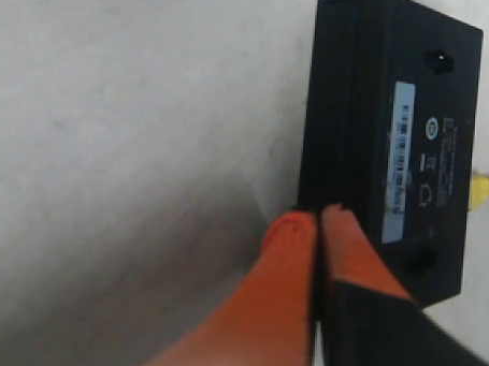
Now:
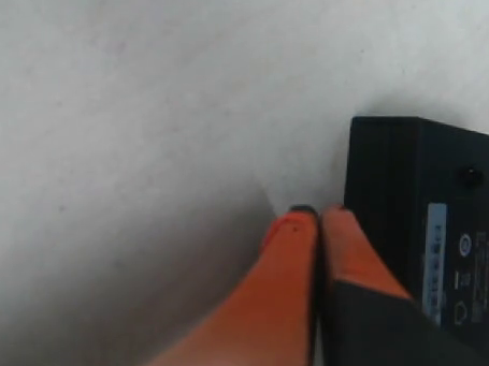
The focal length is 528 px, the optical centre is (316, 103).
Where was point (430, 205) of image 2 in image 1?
[398, 84]
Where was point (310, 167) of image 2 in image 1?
[273, 45]
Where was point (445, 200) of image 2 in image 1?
[414, 80]
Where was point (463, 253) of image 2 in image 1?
[430, 137]
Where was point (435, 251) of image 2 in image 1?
[402, 131]
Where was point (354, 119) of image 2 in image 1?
out of view
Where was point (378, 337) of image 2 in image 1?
on the gripper
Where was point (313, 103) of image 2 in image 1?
out of view
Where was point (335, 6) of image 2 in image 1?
out of view
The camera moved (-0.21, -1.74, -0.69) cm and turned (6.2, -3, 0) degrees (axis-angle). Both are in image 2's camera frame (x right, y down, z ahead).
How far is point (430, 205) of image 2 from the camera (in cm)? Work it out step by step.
Match in image 1: (398, 84)
Lens distortion: small
With the camera's turn undone = (398, 84) rotated by (-6.2, 3, 0) degrees = (427, 141)
Disparity in y = 141 - 205 = -64 px
Pixels from centre = 141 - 103 = 38 px
Depth = (focal length * move down - pixels from centre * move ahead) / disparity = (528 * (-1.74) - 38 * (-0.69)) / (-64) = (-918.72 - (-26.22)) / (-64) = -892.5 / (-64) = 13.9 cm
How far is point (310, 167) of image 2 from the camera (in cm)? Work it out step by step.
Match in image 1: (273, 45)
Lens distortion: small
With the camera's turn undone = (273, 45) rotated by (-6.2, 3, 0) degrees = (301, 102)
Disparity in y = 102 - 167 = -65 px
Pixels from centre = 102 - 103 = -1 px
Depth = (focal length * move down - pixels from centre * move ahead) / disparity = (528 * (-1.74) - (-1) * (-0.69)) / (-65) = (-918.72 - 0.69) / (-65) = -919.41 / (-65) = 14.1 cm
